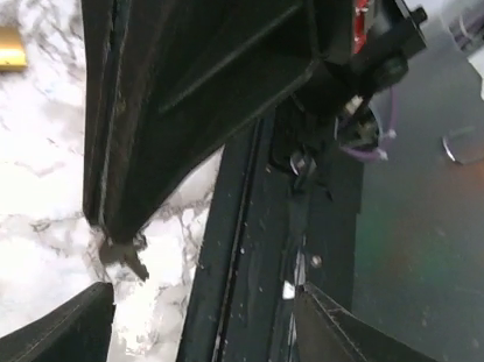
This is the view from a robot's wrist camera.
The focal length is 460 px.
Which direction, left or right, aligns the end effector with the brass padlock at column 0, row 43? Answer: left
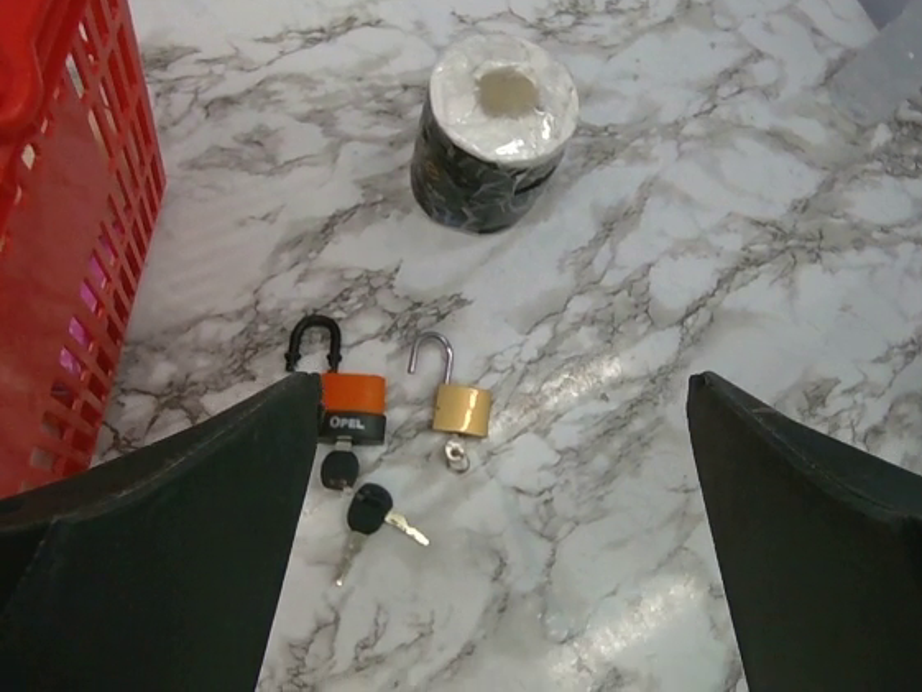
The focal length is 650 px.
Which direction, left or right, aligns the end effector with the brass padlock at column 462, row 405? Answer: left
